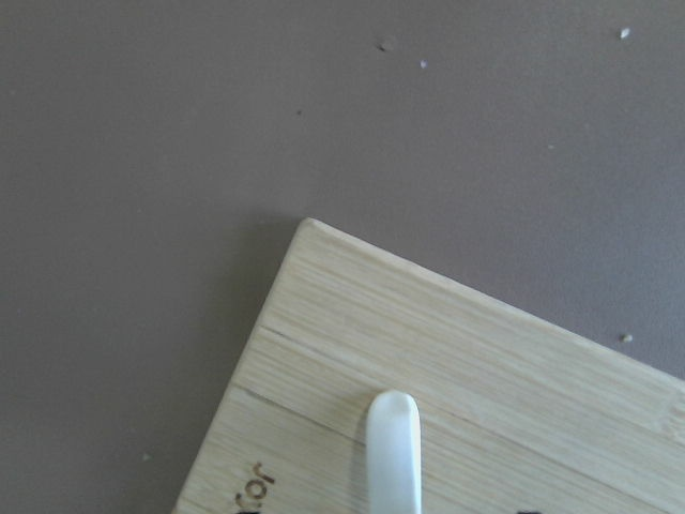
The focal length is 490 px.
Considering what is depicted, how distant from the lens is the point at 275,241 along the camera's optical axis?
7.42 inches

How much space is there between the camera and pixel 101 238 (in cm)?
19.3

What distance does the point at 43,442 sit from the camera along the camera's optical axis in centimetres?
19.6

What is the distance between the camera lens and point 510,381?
0.165 meters

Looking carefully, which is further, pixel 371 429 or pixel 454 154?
pixel 454 154

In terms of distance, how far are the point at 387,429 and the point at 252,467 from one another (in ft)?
0.169

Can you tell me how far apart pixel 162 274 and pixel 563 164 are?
6.16 inches

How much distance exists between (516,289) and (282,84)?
117 mm

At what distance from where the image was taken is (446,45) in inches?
7.22

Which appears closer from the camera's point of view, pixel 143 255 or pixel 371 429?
pixel 371 429

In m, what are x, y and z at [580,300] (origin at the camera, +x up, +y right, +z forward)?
(-0.016, 0.087, 0.181)

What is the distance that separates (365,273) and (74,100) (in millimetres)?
134

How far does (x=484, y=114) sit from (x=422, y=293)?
72 mm

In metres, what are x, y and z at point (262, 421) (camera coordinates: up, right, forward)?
(-0.057, -0.028, 0.171)

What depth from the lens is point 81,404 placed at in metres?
0.194

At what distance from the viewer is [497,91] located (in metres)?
0.182

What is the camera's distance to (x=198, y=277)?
0.626 ft

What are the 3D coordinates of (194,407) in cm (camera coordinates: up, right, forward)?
(-5.9, -5.8, 19.1)

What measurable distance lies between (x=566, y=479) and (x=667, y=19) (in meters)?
0.166

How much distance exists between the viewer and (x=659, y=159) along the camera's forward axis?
0.586 ft

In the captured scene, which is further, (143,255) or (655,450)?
(143,255)
